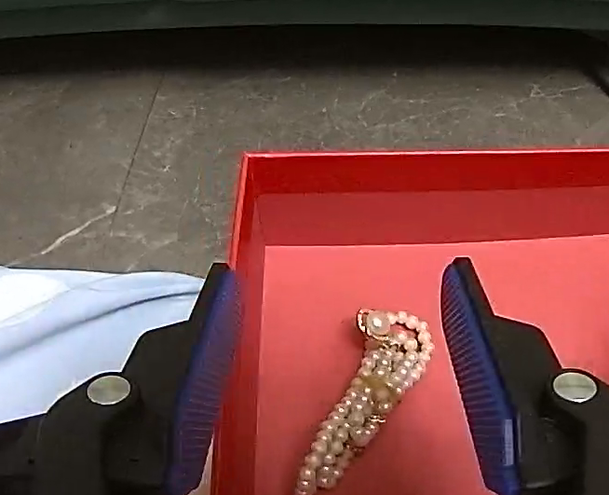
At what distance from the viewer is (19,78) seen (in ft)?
3.000

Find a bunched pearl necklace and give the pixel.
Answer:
(373,396)

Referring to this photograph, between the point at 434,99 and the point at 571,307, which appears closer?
the point at 571,307

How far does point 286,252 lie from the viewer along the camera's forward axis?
8.24 inches

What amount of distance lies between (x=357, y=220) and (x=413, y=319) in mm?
40

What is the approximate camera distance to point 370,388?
0.171 m

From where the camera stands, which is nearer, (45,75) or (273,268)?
(273,268)

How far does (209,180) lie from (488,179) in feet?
2.011

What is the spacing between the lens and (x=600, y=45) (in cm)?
89.8

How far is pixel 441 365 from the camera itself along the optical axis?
18.1 cm

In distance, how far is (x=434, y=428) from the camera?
17.0 cm

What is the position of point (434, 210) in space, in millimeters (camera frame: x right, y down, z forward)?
(44, -12, 194)

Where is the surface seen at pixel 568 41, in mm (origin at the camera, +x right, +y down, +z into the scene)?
(479, -359, 917)

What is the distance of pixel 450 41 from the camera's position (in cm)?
92.5

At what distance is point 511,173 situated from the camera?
181 mm

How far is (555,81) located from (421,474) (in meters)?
0.854

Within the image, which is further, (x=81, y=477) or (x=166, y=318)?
(x=166, y=318)

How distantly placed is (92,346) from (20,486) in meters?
0.126
